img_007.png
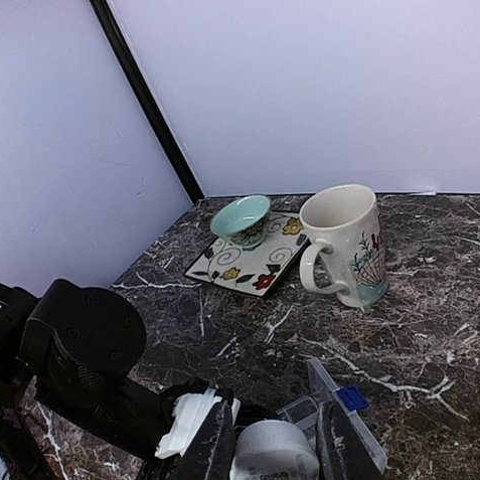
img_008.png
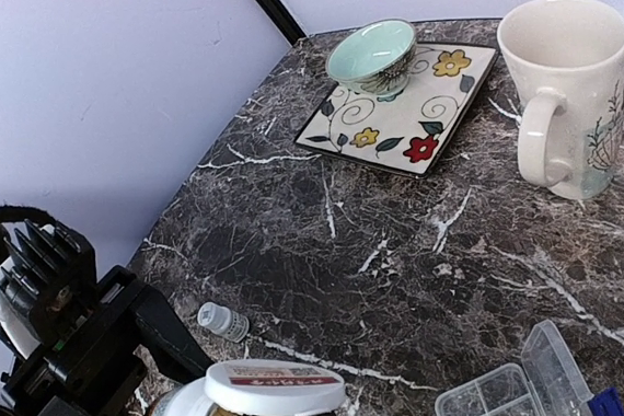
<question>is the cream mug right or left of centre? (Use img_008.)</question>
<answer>right</answer>
